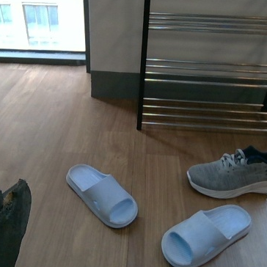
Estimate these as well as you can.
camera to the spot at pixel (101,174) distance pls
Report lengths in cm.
roughly 80.8 centimetres
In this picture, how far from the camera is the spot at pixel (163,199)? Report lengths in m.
roughly 0.766 metres
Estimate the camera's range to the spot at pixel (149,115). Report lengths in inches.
roughly 43.2 inches
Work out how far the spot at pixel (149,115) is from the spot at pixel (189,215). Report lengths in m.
roughly 0.468 metres
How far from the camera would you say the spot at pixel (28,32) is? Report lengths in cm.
roughly 198.6 centimetres
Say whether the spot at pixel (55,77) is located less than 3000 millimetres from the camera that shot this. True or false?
true
